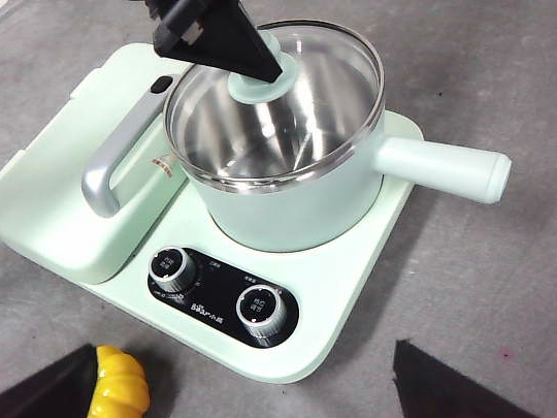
1. To get my fingers lined up with the pumpkin at (112, 397), which way and how far do I move sideways (millimeters)?
99 left
2. Sideways and up-down adjustment to point the claw at the lid at (320, 93) (millimeters)?
53 right, then 53 up
3. How much more forward travel do the fingers need to be level with the lid at (320, 93) (millimeters)? Digits only.
247
4. How should the TCP move vertically in its camera image, up or down, to point straight at the pumpkin at (112, 397)?
down
